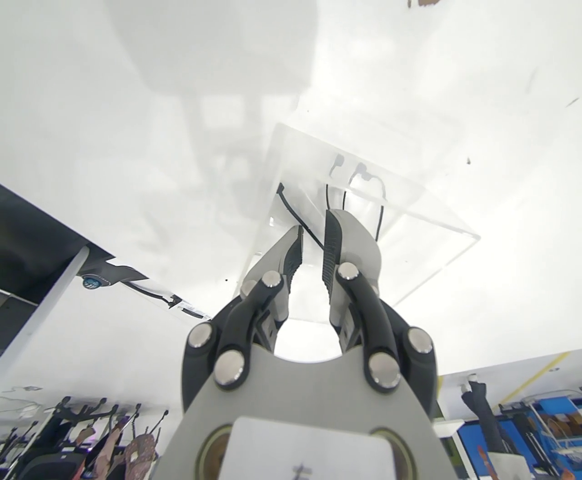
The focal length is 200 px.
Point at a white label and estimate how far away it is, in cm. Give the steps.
Location: (263, 449)
Endpoints: (227, 448), (391, 448)
Size in pixels = 391 - 227 = 164 px
Real size: about 3.5 cm
Depth = focal length * real size / size in pixels = 200 * 3.5 / 164 = 4.3 cm
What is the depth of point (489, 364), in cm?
34.6
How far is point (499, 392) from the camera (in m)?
3.149
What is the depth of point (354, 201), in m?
0.126
